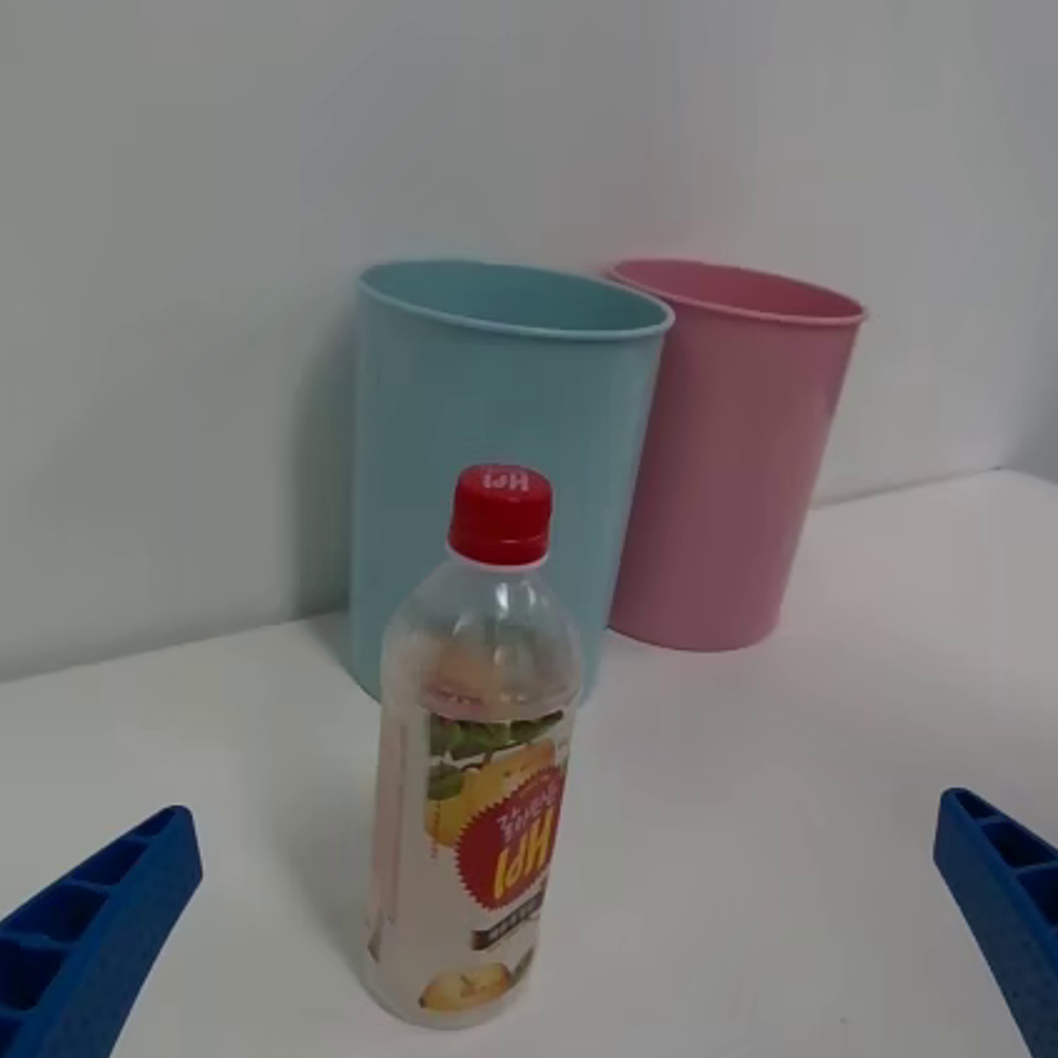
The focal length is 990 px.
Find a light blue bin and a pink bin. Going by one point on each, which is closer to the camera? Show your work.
Light blue bin: at (501, 391), depth: about 44.9 cm
Pink bin: at (724, 448), depth: about 57.8 cm
Comparison: 44.9 < 57.8
Closer: light blue bin
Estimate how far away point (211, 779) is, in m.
0.47
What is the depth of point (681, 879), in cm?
44.6
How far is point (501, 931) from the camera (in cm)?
35.1
